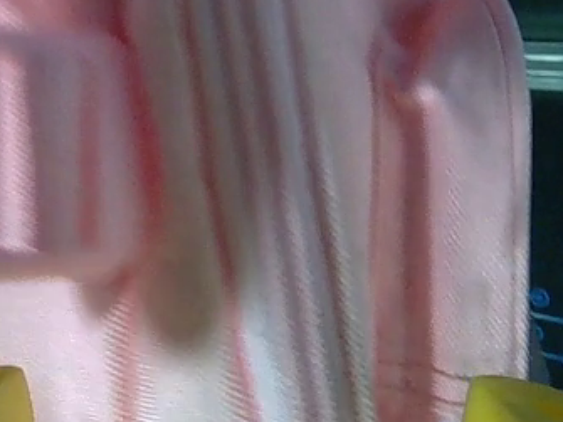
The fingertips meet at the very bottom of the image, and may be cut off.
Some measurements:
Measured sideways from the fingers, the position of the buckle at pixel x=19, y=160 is 3.8 centimetres to the left.
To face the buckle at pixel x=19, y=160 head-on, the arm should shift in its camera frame up.
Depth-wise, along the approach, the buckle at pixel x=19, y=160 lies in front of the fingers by 3.0 centimetres.
